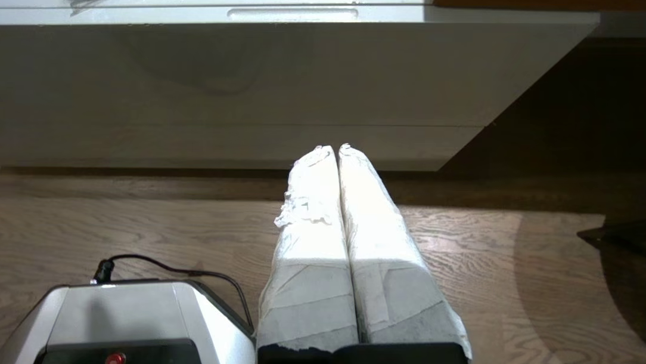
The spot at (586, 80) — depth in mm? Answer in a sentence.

It's 1022 millimetres away.

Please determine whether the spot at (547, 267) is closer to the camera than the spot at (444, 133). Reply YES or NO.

NO.

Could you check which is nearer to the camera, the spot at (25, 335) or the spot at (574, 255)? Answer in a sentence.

It's the spot at (25, 335).

